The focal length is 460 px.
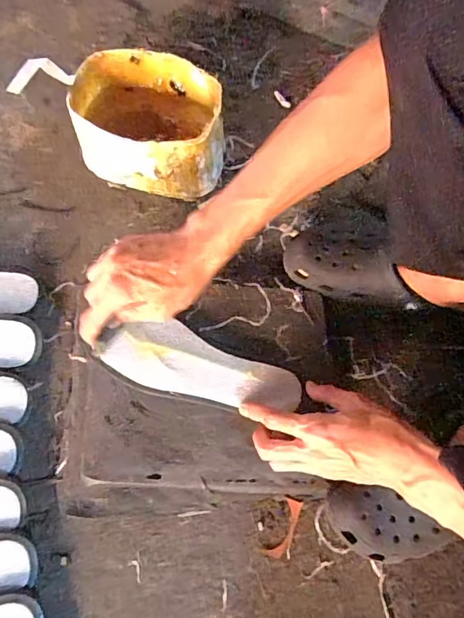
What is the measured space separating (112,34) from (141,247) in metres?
0.54

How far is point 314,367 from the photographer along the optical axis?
554 mm

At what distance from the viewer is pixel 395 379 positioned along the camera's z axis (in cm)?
54.4

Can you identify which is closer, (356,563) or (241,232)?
(241,232)

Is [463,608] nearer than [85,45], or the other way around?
[463,608]

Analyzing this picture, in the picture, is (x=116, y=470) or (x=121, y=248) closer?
(x=121, y=248)

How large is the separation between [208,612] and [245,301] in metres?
0.34

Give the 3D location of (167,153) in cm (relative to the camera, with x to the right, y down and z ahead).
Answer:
(-7.6, -18.4, 54.1)

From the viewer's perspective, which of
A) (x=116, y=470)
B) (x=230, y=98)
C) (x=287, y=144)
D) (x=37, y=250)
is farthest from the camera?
(x=230, y=98)

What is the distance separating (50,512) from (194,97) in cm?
53.5

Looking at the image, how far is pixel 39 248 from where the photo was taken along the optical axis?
24.39 inches

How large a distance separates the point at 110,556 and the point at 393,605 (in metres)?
0.30

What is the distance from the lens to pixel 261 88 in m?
0.74

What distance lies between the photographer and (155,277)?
43.9cm

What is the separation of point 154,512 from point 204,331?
210 millimetres

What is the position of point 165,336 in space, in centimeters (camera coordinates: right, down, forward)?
(-7.6, 3.2, 53.0)

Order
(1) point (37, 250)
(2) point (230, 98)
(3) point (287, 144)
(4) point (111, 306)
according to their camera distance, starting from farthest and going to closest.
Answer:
1. (2) point (230, 98)
2. (1) point (37, 250)
3. (4) point (111, 306)
4. (3) point (287, 144)

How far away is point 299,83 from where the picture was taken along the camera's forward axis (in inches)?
28.89

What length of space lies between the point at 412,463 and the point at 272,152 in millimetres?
305

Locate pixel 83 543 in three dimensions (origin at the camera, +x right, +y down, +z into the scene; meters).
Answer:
(-0.159, 0.252, 0.494)

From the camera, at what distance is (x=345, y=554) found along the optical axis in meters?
0.50

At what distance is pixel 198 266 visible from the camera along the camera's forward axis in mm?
444

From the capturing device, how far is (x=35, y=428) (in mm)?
534
